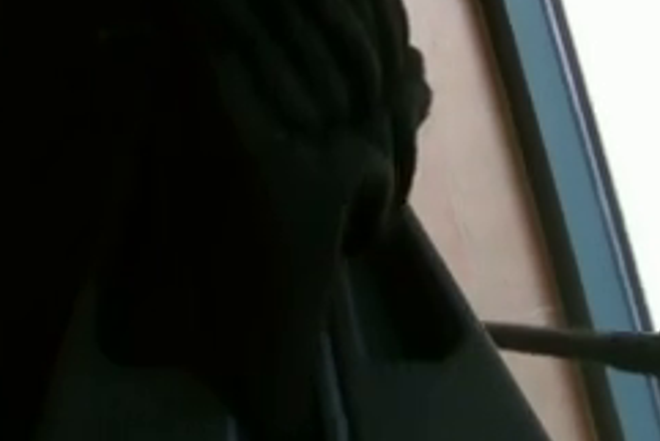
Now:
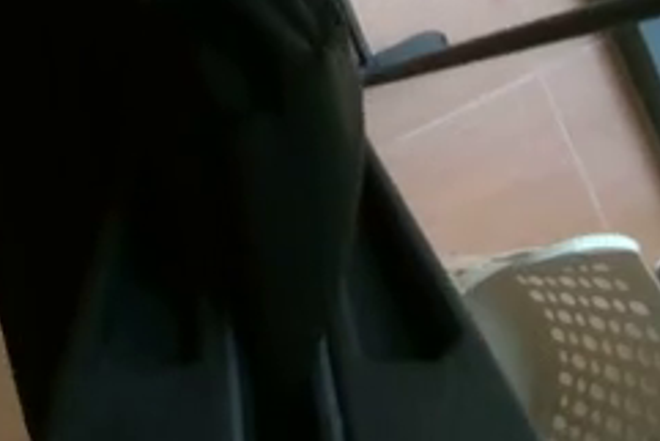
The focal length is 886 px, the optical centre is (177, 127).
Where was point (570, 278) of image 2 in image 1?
out of view
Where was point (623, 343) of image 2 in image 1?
out of view
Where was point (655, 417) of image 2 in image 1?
out of view
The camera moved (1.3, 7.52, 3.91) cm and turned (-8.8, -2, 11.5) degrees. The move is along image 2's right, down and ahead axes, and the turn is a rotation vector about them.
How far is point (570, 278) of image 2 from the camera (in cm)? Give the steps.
Match in image 1: out of view, so can't triangulate
Estimated depth ≈ 102.3 cm
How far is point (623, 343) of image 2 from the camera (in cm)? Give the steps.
Match in image 1: out of view, so can't triangulate
Estimated depth ≈ 100.3 cm
